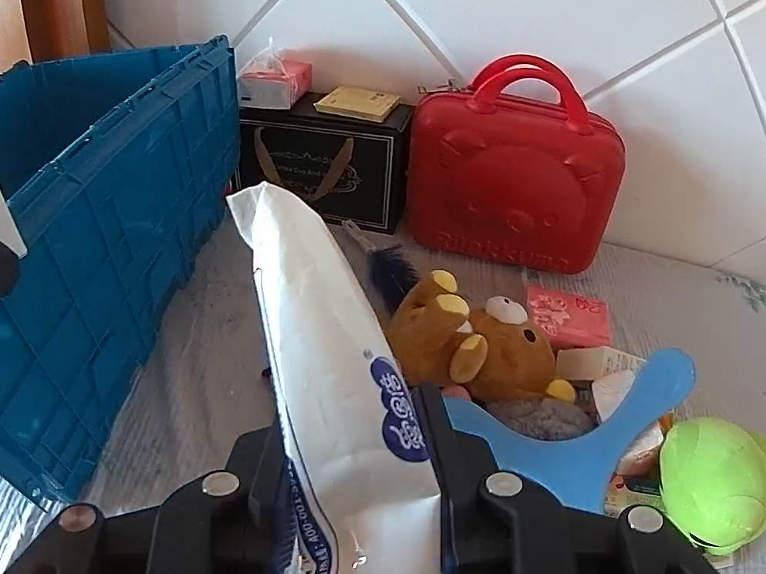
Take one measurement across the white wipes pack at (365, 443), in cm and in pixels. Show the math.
Physical size ≈ 2.6 cm
Edges: (287, 459), (421, 432)
Apparent size = √((421 - 287)² + (459 - 432)²) = 137 px
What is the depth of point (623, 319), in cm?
61.9
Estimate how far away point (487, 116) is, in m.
0.562
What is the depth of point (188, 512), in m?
0.068
